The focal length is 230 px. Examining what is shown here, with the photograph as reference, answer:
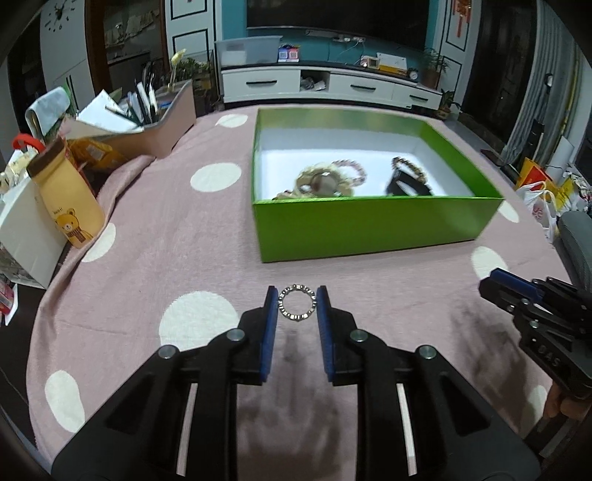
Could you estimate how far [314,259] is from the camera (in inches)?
8.29

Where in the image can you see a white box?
(26,237)

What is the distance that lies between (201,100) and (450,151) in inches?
63.97

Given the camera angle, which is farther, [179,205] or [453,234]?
[179,205]

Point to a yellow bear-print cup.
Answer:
[69,200]

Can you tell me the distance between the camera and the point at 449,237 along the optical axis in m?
0.21

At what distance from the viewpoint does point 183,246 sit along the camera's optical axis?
21.3cm

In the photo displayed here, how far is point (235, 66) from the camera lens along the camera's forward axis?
4.317ft

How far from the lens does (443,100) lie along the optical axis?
178.2cm

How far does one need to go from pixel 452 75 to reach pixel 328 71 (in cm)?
159.6

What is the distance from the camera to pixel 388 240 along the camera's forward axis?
201 millimetres

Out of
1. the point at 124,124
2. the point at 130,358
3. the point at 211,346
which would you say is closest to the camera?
the point at 211,346

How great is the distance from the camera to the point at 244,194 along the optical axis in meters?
0.27

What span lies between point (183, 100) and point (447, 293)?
0.52 metres

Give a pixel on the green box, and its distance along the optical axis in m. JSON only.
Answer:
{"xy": [370, 229], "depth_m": 0.185}

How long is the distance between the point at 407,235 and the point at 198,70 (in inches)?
76.85

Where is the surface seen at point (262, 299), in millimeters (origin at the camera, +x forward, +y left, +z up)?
(182, 28, -54)

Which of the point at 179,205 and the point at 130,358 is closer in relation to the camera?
the point at 130,358

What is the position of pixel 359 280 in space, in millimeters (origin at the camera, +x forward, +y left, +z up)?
(196, -57, -41)

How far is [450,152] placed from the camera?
262 millimetres

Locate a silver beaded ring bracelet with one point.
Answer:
(297, 316)
